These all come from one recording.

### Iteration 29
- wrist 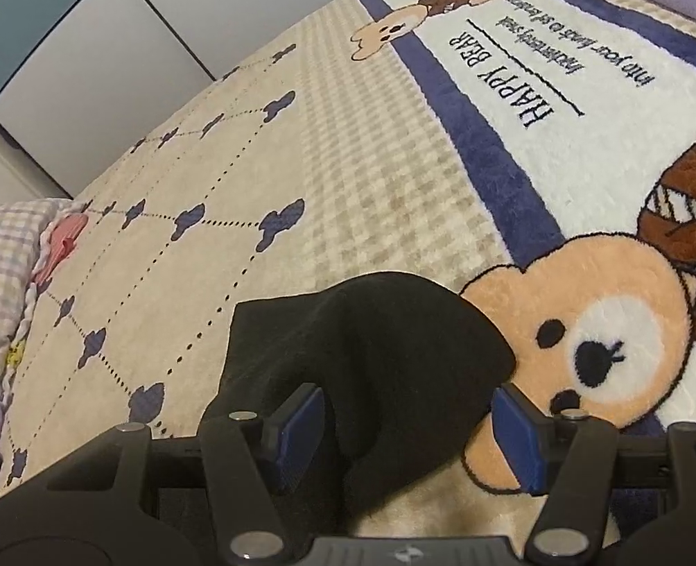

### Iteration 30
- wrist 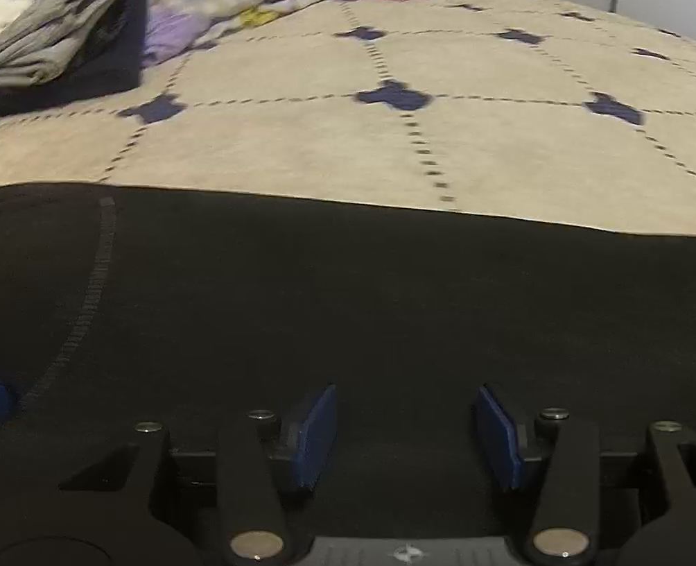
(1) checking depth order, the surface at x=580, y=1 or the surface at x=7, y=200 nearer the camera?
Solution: The surface at x=7, y=200.
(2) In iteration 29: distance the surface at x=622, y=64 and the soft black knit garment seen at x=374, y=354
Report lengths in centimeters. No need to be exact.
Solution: Around 29 cm.
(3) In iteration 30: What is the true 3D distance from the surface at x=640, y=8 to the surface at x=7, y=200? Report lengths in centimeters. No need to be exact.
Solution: Around 150 cm.
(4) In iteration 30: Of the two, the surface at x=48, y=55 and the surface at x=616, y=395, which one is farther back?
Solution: The surface at x=48, y=55.
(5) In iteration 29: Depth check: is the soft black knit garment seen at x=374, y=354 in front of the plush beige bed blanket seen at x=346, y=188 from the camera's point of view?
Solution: Yes.
